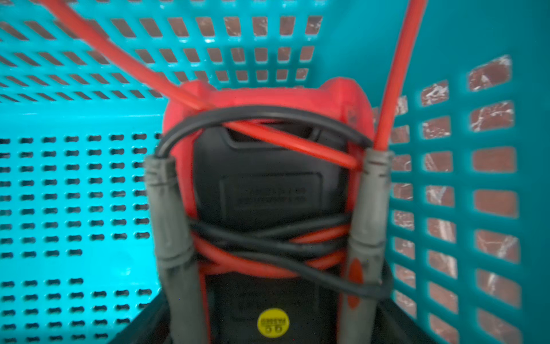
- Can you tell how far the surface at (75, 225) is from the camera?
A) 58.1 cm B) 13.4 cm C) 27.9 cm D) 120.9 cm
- B) 13.4 cm
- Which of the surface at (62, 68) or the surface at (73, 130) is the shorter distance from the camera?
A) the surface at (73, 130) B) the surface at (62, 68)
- B) the surface at (62, 68)
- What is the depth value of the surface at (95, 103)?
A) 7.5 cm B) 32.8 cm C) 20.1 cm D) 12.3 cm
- D) 12.3 cm
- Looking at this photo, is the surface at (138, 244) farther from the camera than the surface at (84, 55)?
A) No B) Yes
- B) Yes
